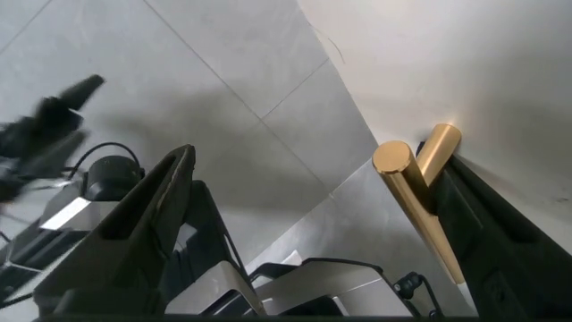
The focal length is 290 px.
> Camera-to-pixel <222, 288> range in millimetres?
441 mm
> Compute the depth of pixel <265, 189> in camera coordinates. I need it in millimetres.
997 mm
> Pixel <197, 28> vs pixel <279, 224>: is the first one nearer the camera?
Yep
> Determine whether pixel <239, 225> is positioned farther from the camera than pixel <161, 64>.
Yep
> depth from camera for pixel <252, 208>
I need it in millimetres.
1027 mm
> Now find how far pixel <279, 224> is from pixel <265, 189>. I need it in millimetres.
209 mm
> How far off is pixel <161, 64> from pixel <239, 225> in millimetres?
618 mm
